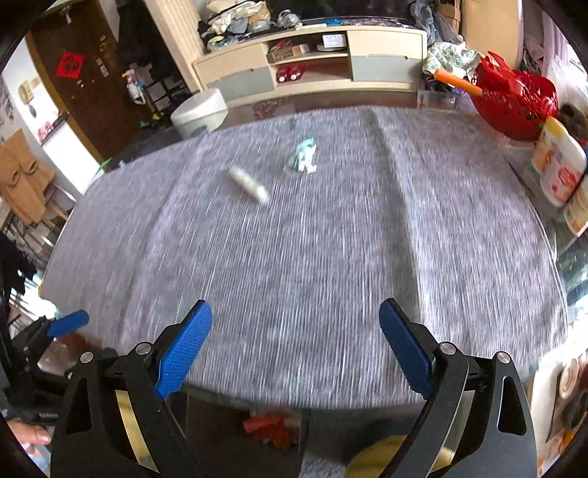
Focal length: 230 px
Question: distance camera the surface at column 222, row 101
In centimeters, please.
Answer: I'd say 115.6cm.

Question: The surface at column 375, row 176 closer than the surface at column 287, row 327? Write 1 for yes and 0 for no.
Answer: 0

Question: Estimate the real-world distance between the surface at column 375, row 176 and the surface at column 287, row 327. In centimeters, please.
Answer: Close to 18.2cm.

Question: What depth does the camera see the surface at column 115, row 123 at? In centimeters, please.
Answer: 147.7cm or so.

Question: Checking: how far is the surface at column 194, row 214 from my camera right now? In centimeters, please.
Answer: About 26.6cm.

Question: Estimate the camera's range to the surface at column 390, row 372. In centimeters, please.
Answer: Looks like 13.4cm.

